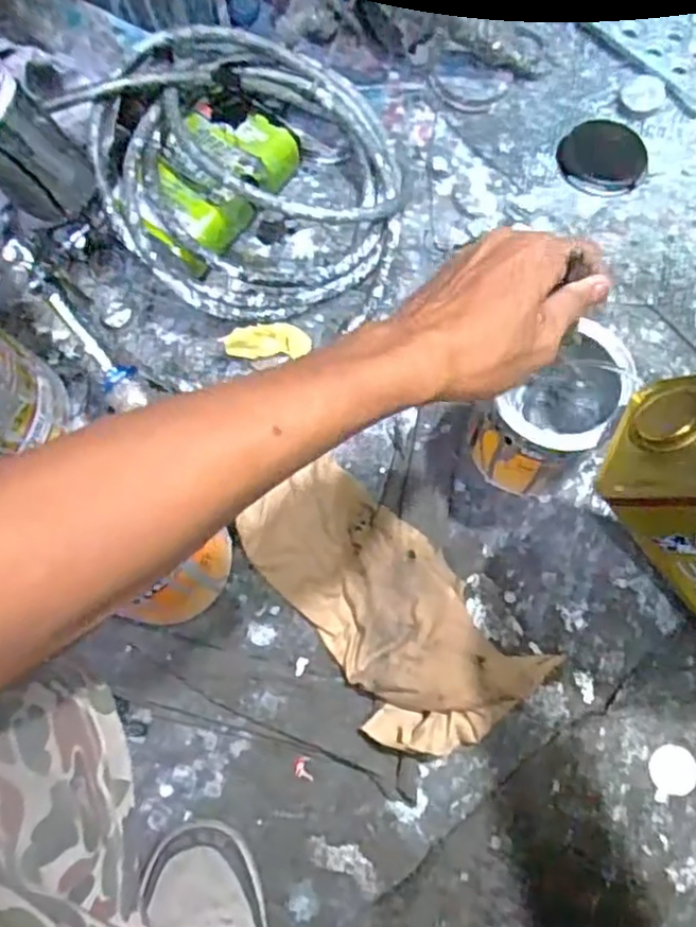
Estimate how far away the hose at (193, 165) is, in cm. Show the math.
Edge pixels: (93, 174), (403, 174)
True span ~ 29.3 cm
Apparent span = 403 - 93 = 310 px
Focal length ~ 710 px
Depth = focal length * true span / apparent span = 710 * 29.3 / 310 = 67.1 cm
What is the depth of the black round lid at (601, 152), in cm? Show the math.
Edge pixels: (555, 157), (648, 157)
True span ~ 9.8 cm
Apparent span = 648 - 555 = 93 px
Depth = focal length * true span / apparent span = 710 * 9.8 / 93 = 74.8 cm
